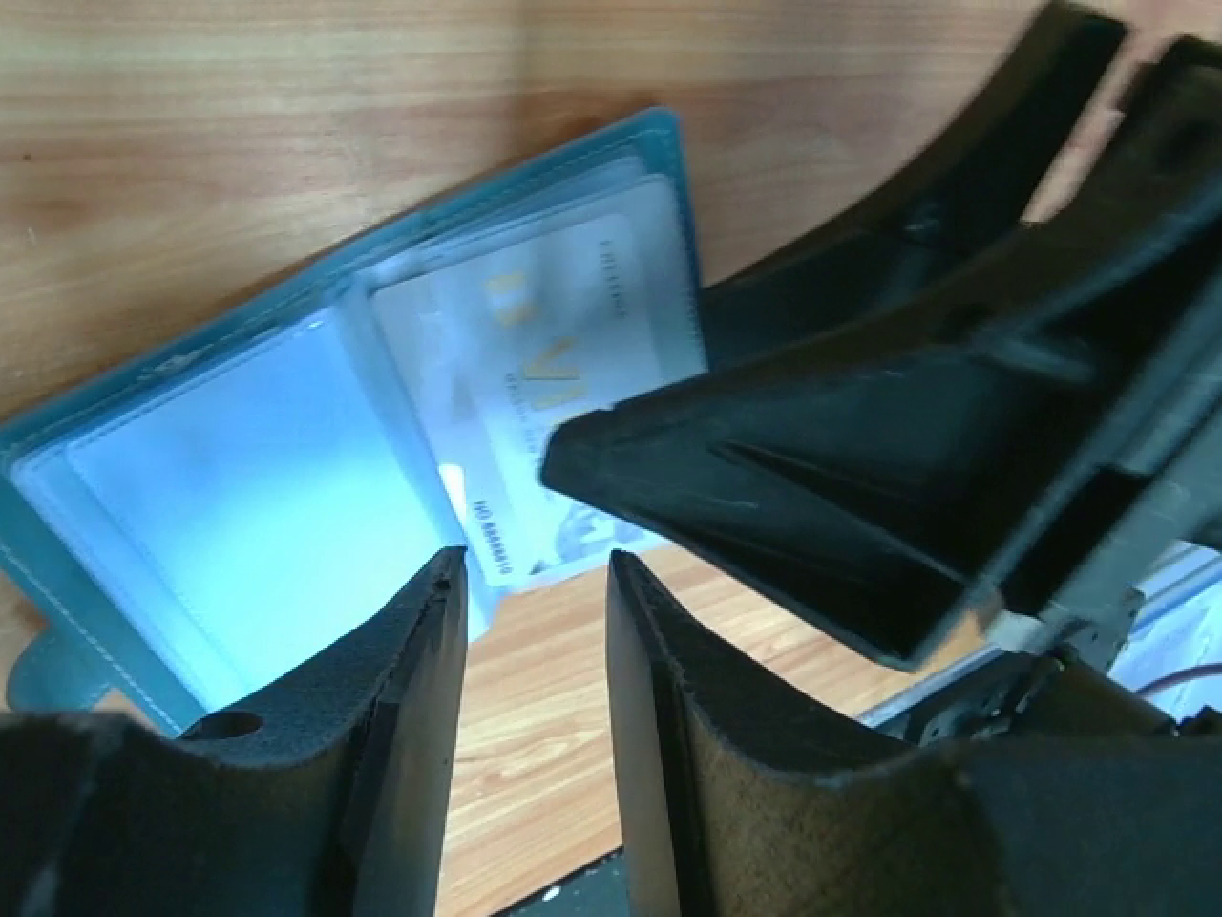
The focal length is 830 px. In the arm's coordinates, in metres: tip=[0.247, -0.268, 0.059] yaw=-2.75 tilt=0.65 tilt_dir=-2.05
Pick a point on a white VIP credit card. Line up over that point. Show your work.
White VIP credit card: pixel (541, 329)
Going straight down, the gripper lands at: (430, 459)
Gap right in the picture ≈ 0.025 m
Gap up in the picture ≈ 0.027 m
Picture right, in the arm's axes = (cos(yaw), sin(yaw)) = (cos(-2.75), sin(-2.75)) = (-0.924, -0.382)
Picture up, in the arm's axes = (-sin(yaw), cos(yaw)) = (0.382, -0.924)
Move = gap right · picture right + gap up · picture up = 0.025 · (-0.924, -0.382) + 0.027 · (0.382, -0.924) = (-0.013, -0.034) m
Goal = tip + move = (0.247, -0.268) + (-0.013, -0.034) = (0.234, -0.302) m
Distance to move = √((-0.013)² + (-0.034)²) = 0.036 m
Already lined up (within 0.02 m)? 0.036 ≥ 0.02, so no
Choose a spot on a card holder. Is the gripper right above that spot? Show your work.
Card holder: pixel (209, 505)
Going straight down, the gripper lands at: (430, 459)
Gap right in the picture ≈ -0.047 m
Gap up in the picture ≈ 0.000 m
Picture right, in the arm's axes = (cos(yaw), sin(yaw)) = (cos(-2.75), sin(-2.75)) = (-0.924, -0.382)
Picture up, in the arm's axes = (-sin(yaw), cos(yaw)) = (0.382, -0.924)
Move = gap right · picture right + gap up · picture up = -0.047 · (-0.924, -0.382) + 0.000 · (0.382, -0.924) = (0.043, 0.018) m
Goal = tip + move = (0.247, -0.268) + (0.043, 0.018) = (0.290, -0.250) m
Distance to move = √(0.043² + 0.018²) = 0.047 m
Lined up (within 0.02 m)? 0.047 ≥ 0.02, so no
